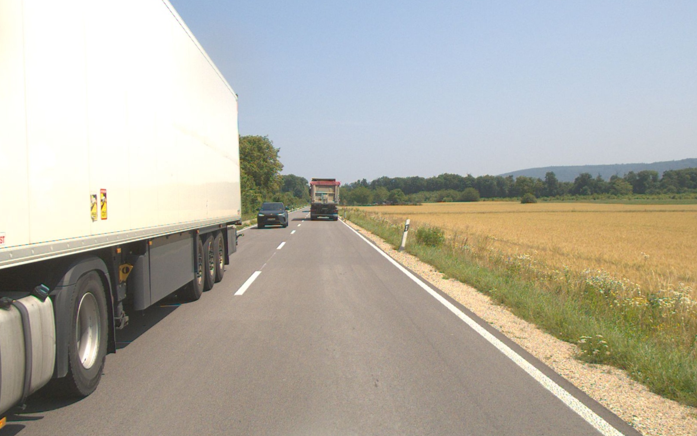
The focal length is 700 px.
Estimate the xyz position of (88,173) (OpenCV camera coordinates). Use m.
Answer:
(-2.05, -0.33, 5.45)

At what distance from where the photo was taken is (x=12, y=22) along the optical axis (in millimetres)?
4269

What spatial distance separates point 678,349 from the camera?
7669mm

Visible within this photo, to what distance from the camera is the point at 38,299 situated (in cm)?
470

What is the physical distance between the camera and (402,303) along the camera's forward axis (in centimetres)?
1093

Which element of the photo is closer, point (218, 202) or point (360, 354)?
point (360, 354)

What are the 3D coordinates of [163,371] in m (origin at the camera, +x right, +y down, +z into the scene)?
(-1.70, 1.34, 6.43)

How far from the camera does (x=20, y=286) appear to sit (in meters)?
5.33

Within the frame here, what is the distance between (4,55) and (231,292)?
27.4 ft

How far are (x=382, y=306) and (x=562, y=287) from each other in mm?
3907

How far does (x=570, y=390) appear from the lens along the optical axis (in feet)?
19.3

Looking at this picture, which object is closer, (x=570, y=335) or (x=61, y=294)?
(x=61, y=294)

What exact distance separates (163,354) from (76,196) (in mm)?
2524

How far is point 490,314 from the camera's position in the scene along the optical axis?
10.3 m

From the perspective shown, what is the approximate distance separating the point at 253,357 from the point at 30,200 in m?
3.10

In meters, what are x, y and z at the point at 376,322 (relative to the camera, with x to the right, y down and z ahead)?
(0.36, 1.29, 9.09)

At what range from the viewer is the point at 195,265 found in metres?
10.5

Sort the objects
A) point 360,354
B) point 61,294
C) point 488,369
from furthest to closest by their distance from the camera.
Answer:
point 360,354 > point 488,369 > point 61,294

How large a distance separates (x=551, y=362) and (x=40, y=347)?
484 cm

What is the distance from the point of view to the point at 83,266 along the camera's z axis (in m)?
6.20

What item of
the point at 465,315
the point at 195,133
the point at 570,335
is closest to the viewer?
the point at 570,335

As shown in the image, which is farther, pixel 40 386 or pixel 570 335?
pixel 570 335

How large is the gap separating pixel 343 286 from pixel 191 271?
3.69 m
